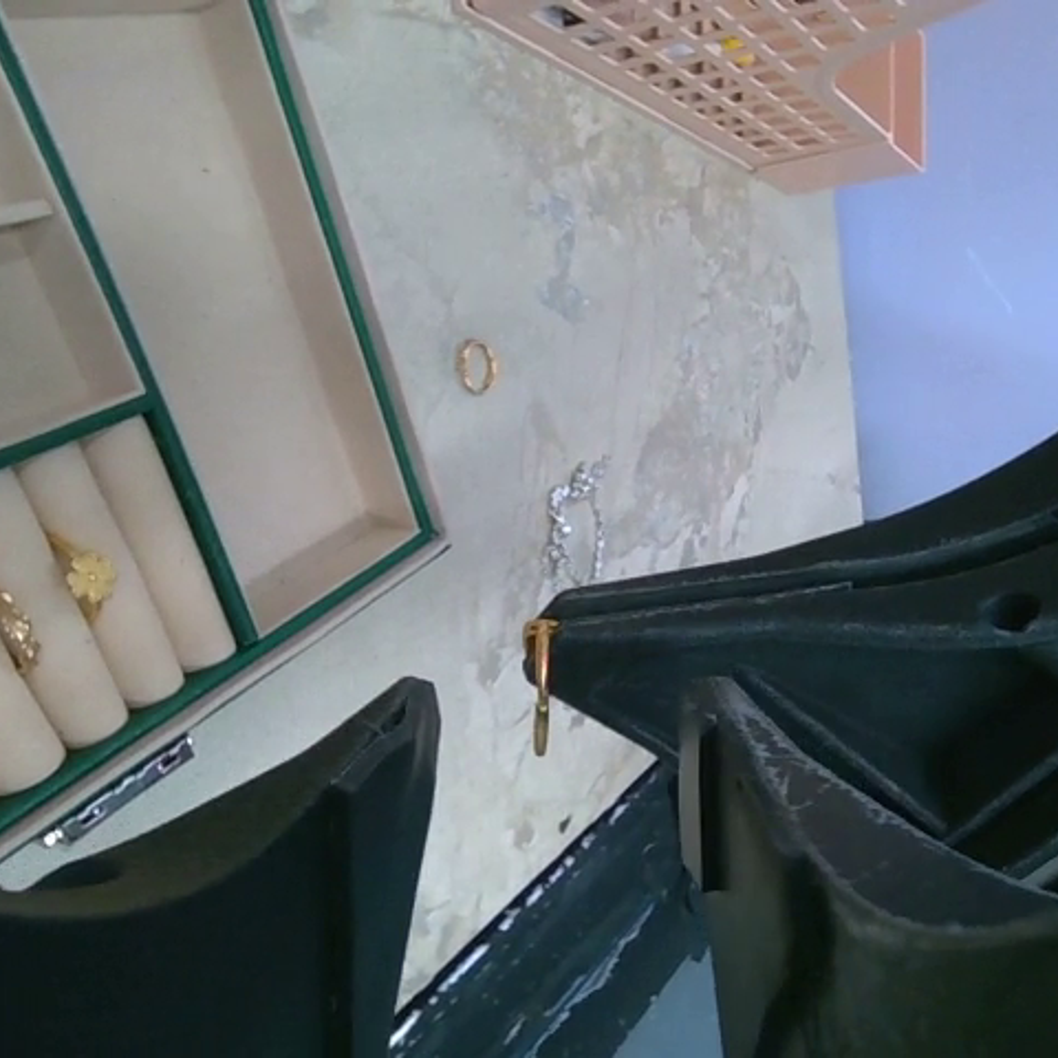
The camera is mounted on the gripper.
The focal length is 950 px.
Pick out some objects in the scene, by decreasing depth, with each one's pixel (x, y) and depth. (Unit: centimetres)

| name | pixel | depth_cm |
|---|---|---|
| pink plastic basket | [803, 95] | 46.9 |
| silver chain bracelet | [585, 483] | 44.8 |

